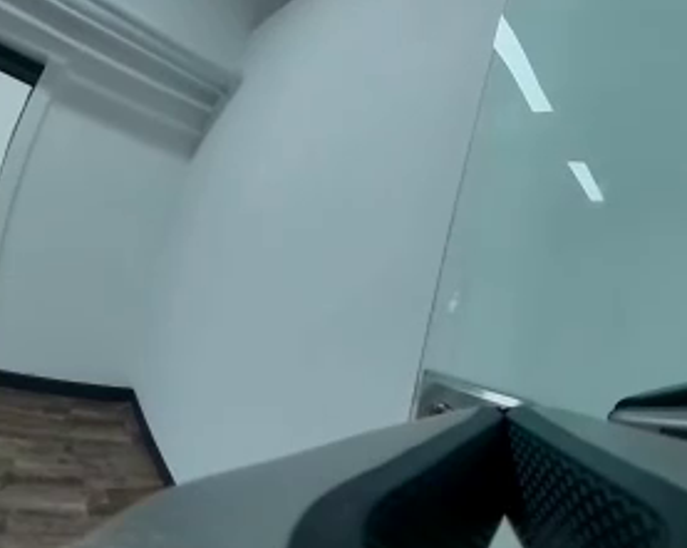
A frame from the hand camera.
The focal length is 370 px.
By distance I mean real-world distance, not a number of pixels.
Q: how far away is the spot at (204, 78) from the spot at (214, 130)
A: 315 mm
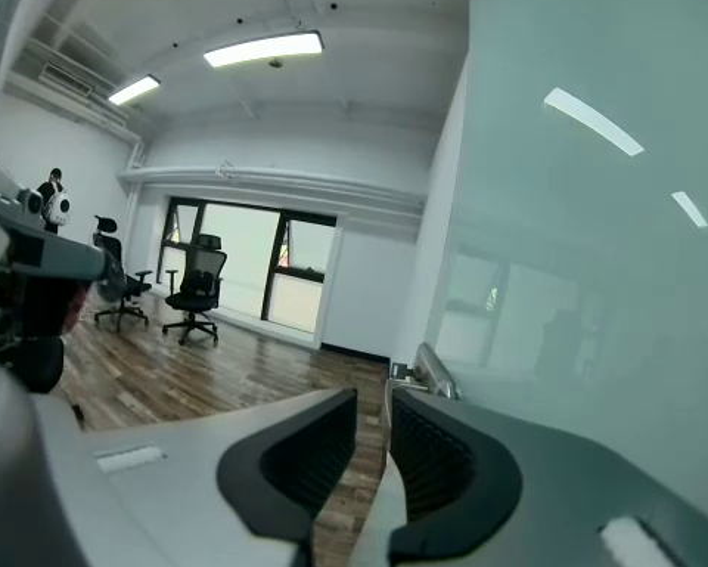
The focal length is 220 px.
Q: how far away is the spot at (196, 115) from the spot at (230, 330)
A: 3580 mm
